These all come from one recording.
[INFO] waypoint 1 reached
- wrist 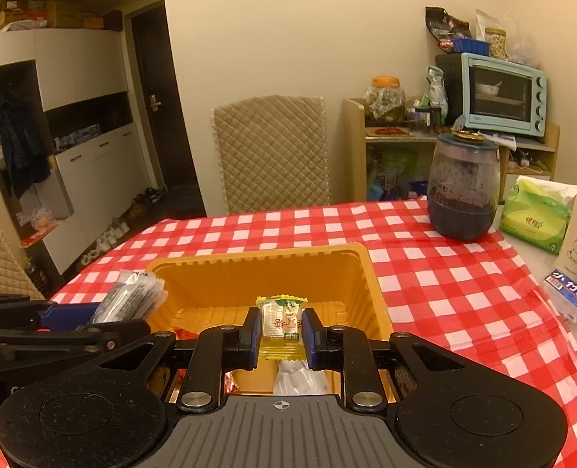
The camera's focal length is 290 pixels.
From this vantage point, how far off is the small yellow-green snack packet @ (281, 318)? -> 12.8 centimetres
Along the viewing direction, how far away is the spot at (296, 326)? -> 12.5 centimetres
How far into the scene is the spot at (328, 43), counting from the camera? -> 104.3 centimetres
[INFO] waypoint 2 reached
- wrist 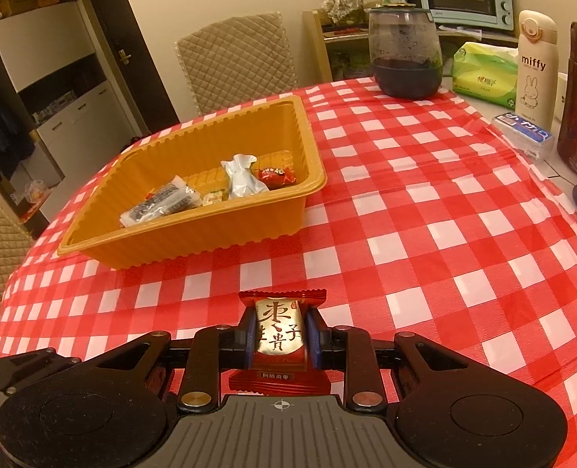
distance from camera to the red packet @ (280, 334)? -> 11.5 centimetres
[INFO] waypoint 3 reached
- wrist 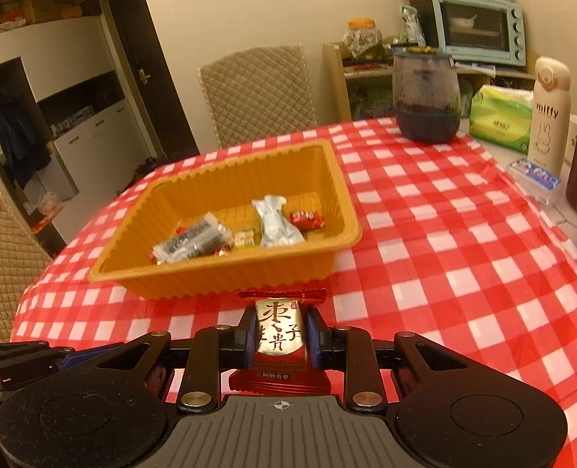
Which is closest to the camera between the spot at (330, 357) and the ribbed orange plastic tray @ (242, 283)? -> the spot at (330, 357)
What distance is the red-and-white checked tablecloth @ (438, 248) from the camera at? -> 26.7 centimetres
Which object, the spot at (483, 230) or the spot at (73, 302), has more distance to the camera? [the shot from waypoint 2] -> the spot at (73, 302)
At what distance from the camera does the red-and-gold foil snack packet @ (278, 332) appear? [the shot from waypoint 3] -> 11.7 centimetres
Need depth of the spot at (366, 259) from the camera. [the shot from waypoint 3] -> 28.1 centimetres
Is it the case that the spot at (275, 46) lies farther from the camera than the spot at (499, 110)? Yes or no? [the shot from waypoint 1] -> yes
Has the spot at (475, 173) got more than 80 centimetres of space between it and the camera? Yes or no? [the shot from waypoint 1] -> no
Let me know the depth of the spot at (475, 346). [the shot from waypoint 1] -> 24.5 centimetres
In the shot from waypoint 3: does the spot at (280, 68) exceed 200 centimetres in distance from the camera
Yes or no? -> no
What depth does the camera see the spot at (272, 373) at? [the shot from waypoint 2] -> 11.3 centimetres
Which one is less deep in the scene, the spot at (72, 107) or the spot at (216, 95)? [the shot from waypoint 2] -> the spot at (216, 95)
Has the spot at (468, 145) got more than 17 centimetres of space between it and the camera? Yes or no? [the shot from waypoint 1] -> yes
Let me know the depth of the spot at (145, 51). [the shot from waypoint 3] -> 234.0 centimetres
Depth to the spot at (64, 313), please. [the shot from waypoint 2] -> 25.8 centimetres
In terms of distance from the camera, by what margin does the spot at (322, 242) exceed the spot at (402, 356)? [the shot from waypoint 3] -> 13.9 centimetres
